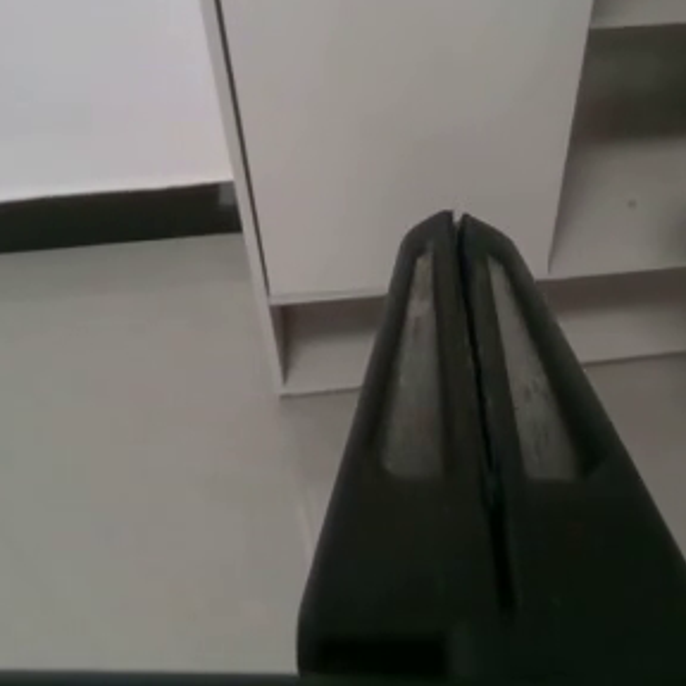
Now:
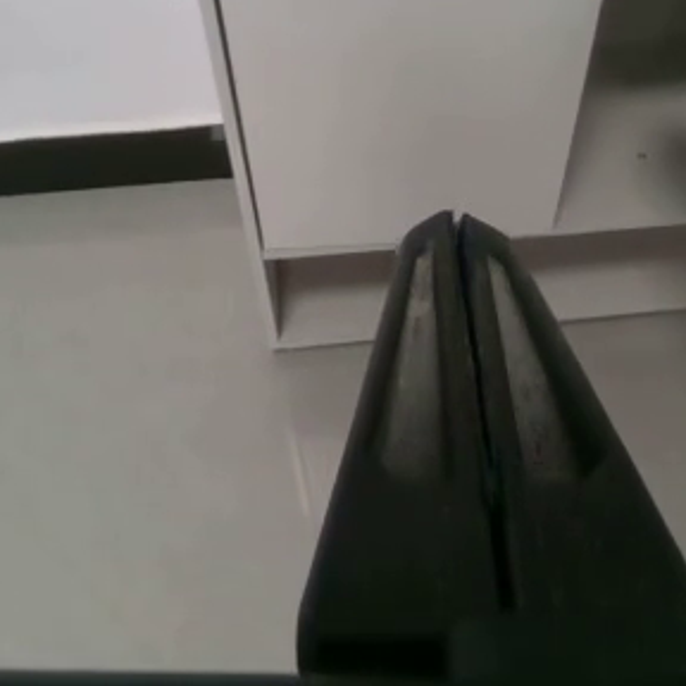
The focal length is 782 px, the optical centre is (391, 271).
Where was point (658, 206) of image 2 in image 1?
[650, 250]
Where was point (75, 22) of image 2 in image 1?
[92, 86]
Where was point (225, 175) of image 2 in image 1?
[234, 229]
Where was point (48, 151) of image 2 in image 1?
[63, 207]
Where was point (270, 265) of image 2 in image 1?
[276, 311]
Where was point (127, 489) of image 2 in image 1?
[135, 533]
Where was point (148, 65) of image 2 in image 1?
[160, 125]
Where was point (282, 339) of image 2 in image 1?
[287, 385]
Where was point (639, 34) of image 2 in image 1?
[626, 91]
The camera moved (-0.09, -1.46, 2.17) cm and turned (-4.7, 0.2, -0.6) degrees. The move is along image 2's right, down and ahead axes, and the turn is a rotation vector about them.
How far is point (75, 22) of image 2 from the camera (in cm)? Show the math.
In image 1: (92, 86)
Lens distortion: small
Without the rotation = (92, 86) rotated by (4.7, -0.2, 0.6) degrees = (84, 13)
Shift in x = 84 - 75 = 9 px, too small to triangulate
Depth: about 61.8 cm
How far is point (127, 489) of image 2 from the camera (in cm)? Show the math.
In image 1: (135, 533)
Lens distortion: small
Without the rotation = (135, 533) rotated by (4.7, -0.2, 0.6) degrees = (136, 461)
Shift in y = 461 - 489 = -28 px
Pixels from centre = 461 - 271 = 190 px
Depth = (focal length * move down - pixels from centre * move ahead) / shift = (782 * (-1.46) - 190 * 2.17) / (-28) = (-1141.72 - 412.3) / (-28) = -1554.02 / (-28) = 55.5 cm
